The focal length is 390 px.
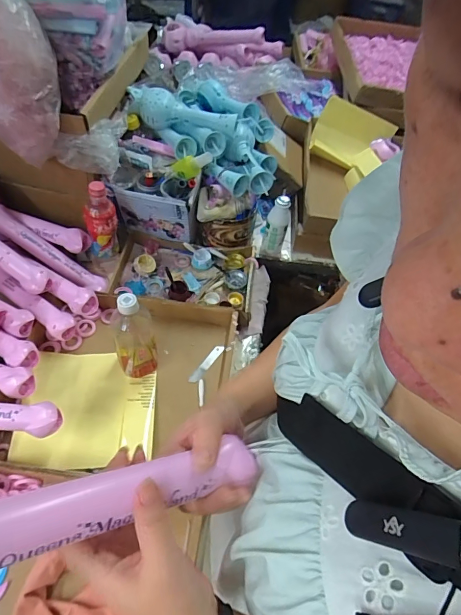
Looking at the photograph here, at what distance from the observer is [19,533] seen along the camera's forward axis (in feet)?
0.746

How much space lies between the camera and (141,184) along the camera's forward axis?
0.784m

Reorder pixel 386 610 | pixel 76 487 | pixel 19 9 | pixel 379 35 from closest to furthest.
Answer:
1. pixel 386 610
2. pixel 76 487
3. pixel 19 9
4. pixel 379 35

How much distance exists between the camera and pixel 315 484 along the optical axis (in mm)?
268

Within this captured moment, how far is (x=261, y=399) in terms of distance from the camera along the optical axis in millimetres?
397

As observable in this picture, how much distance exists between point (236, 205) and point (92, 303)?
348 mm

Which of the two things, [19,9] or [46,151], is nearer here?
[19,9]

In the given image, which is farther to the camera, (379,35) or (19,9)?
(379,35)

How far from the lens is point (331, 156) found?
40.44 inches

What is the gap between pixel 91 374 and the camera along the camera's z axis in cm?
71.3

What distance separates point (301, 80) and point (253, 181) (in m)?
0.616

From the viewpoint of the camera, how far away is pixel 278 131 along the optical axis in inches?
41.20

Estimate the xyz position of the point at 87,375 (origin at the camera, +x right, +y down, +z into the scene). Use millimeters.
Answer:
(-260, 123, 711)

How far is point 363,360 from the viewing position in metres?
0.232

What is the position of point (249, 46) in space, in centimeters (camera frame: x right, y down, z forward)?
(6.2, -87.0, 129.7)

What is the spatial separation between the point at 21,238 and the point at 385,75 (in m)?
1.185

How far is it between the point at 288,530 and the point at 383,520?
8.8cm

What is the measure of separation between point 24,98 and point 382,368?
63.6cm

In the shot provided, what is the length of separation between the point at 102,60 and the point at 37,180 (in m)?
0.262

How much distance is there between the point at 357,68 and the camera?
1225 mm

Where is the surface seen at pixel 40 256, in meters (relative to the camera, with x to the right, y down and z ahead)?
(-0.375, -0.101, 0.767)

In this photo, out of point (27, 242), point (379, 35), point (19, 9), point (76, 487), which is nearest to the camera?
point (76, 487)

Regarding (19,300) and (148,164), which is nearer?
(19,300)
